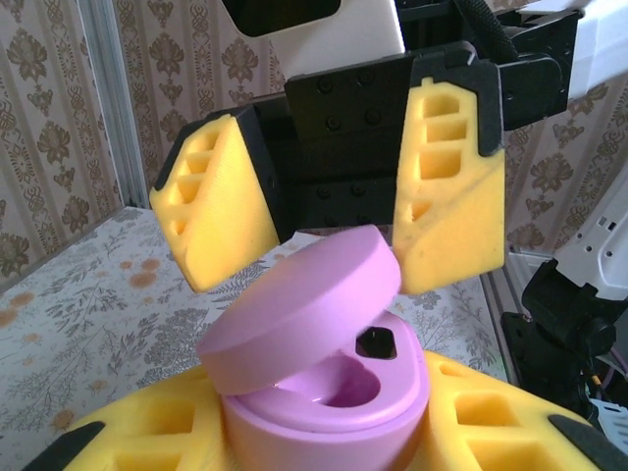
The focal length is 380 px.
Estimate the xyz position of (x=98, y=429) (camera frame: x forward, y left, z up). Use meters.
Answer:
(0.061, 0.035, -0.031)

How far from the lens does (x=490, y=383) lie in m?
0.072

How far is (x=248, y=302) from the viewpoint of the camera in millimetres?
78

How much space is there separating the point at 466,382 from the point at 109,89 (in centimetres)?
83.8

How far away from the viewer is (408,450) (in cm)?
6.3

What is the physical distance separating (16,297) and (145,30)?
493 millimetres

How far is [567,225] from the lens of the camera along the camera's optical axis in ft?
2.281

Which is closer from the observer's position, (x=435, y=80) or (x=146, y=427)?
(x=146, y=427)

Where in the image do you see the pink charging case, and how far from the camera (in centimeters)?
(329, 418), 5.7 centimeters

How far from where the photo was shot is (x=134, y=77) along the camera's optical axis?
727 mm

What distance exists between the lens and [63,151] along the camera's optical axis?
66.6 cm

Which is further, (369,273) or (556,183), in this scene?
(556,183)

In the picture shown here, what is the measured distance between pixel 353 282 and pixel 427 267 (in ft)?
0.108

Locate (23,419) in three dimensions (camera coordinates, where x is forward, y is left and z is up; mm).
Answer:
(390, 303, -189)

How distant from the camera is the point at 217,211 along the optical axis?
4.90 inches

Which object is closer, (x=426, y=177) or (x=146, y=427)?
(x=146, y=427)

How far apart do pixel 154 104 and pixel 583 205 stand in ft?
2.700

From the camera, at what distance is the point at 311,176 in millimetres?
171
